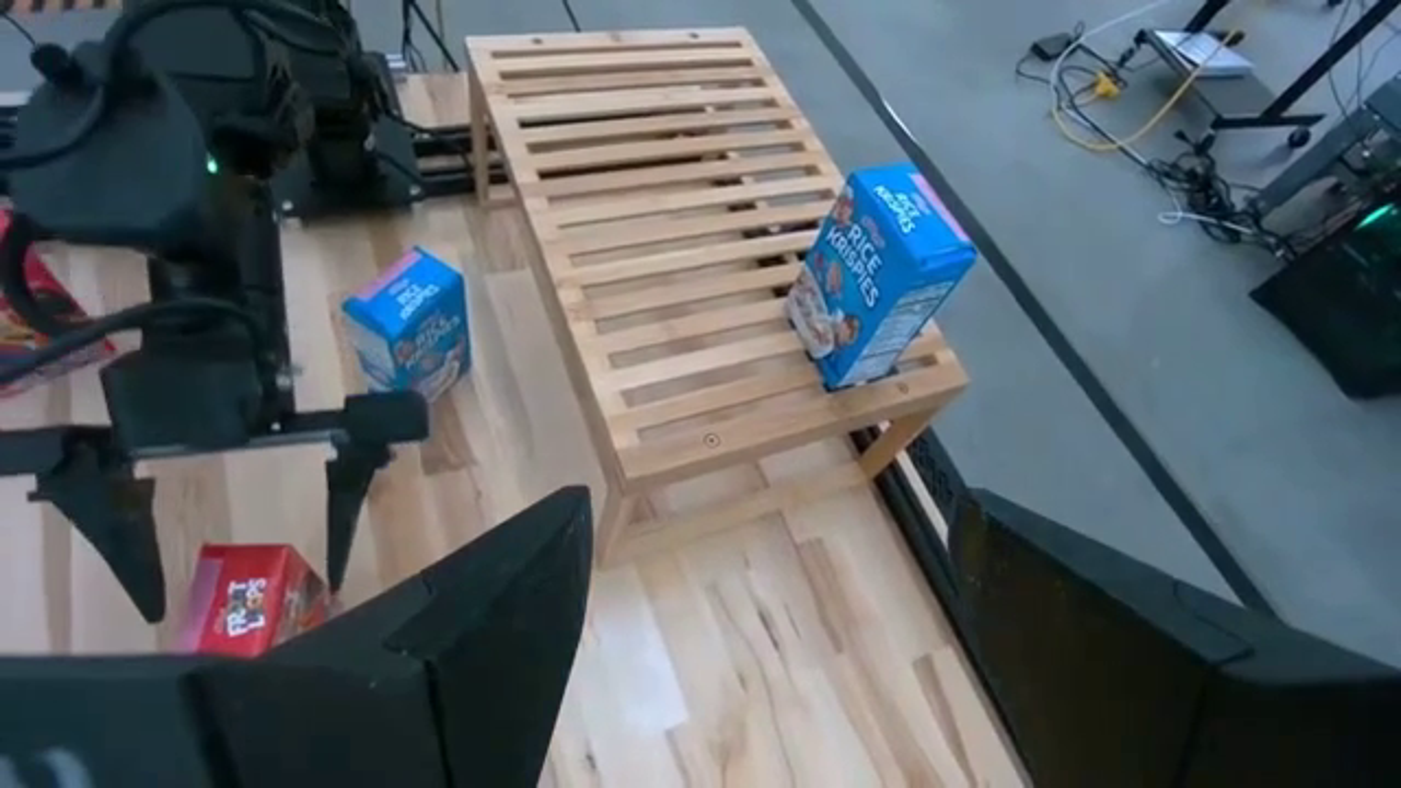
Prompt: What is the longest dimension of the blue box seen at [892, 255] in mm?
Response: 127 millimeters

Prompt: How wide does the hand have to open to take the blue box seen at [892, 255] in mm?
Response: 81 millimeters

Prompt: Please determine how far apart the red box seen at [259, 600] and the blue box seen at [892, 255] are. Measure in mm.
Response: 381 millimeters

